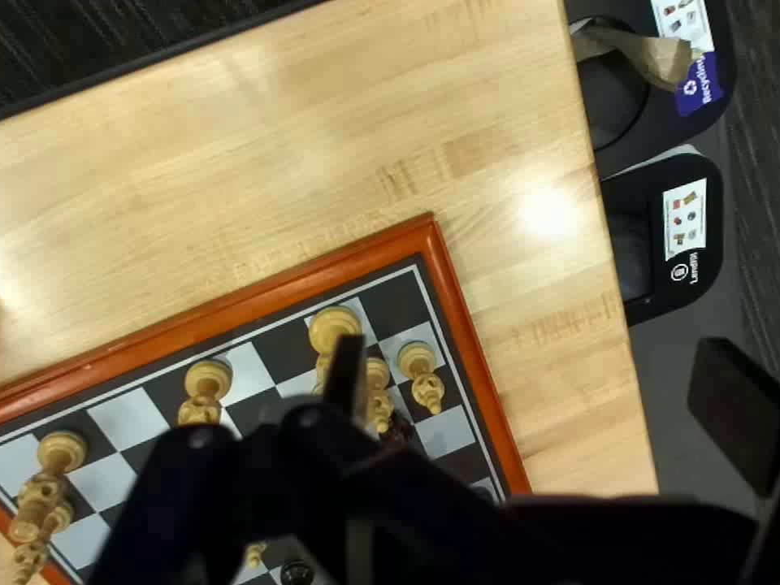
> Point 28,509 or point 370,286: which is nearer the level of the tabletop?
Point 370,286
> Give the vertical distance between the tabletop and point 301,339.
Approx. 0.020 m
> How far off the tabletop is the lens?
Approx. 0.396 m
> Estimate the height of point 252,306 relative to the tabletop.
Approx. 0.016 m
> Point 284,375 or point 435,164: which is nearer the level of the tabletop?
Point 435,164
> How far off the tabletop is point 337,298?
Approx. 0.019 m
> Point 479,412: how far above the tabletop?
Approx. 0.020 m
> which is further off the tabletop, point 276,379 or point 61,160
Point 276,379
